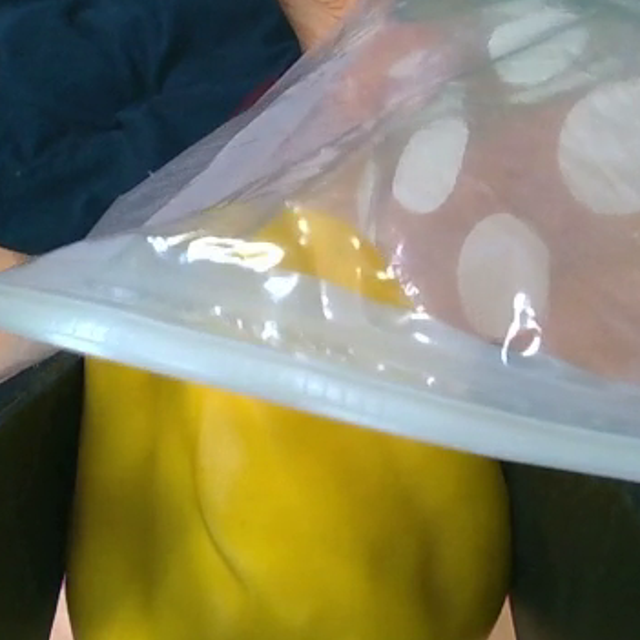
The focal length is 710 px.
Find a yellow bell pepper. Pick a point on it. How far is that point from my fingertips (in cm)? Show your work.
Where the fingertips would meet: at (290, 360), depth ≈ 14.9 cm
Yellow bell pepper: at (276, 558), depth ≈ 9.8 cm
Forward = object depth - fingertip depth = 9.8 - 14.9 = -5.1 cm
Right of the fingertips ≈ 0.0 cm
Down from the fingertips ≈ 2.1 cm
Straight-line distance = sqrt(forward^2 + right^2 + down^2) = sqrt((-5.1)^2 + 0.0^2 + 2.1^2) = 5.5 cm
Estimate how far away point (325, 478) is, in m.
0.103
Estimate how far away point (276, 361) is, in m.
0.094
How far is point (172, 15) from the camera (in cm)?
40.8
